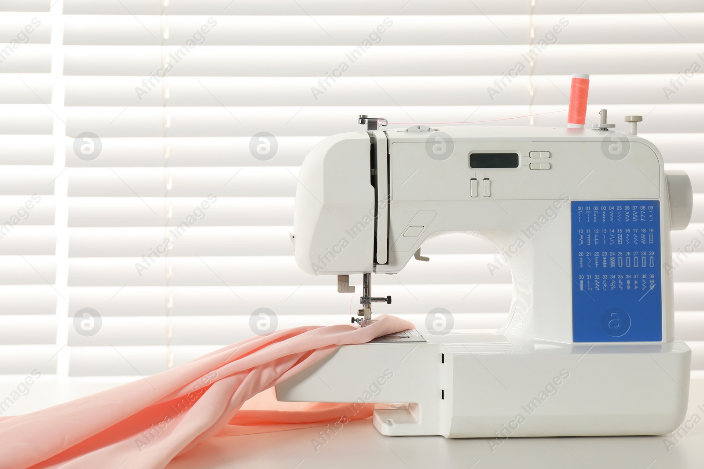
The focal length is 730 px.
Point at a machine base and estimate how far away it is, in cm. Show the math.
Location: (504, 385)
Endpoints: (279, 385), (687, 391)
Apparent size = sqrt((687 - 279)^2 + (391 - 385)^2) = 408 px
True size: about 39.1 cm
Depth = focal length * true size / apparent size = 730 * 39.1 / 408 = 70.0 cm
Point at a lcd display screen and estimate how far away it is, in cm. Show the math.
Location: (493, 160)
Endpoints: (470, 160), (519, 160)
Apparent size = 519 - 470 = 49 px
True size: about 5.0 cm
Depth = focal length * true size / apparent size = 730 * 5.0 / 49 = 74.5 cm
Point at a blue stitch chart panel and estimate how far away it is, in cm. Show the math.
Location: (616, 270)
Endpoints: (614, 200), (617, 341)
Apparent size = sqrt((617 - 614)^2 + (341 - 200)^2) = 141 px
True size: about 14.1 cm
Depth = focal length * true size / apparent size = 730 * 14.1 / 141 = 73.0 cm
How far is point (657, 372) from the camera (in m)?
0.703
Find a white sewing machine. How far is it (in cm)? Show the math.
Location: (555, 266)
Endpoints: (295, 215), (690, 350)
Apparent size = sqrt((690 - 295)^2 + (350 - 215)^2) = 417 px
True size: about 41.5 cm
Depth = focal length * true size / apparent size = 730 * 41.5 / 417 = 72.6 cm
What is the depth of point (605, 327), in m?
0.731
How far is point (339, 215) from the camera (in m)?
0.721
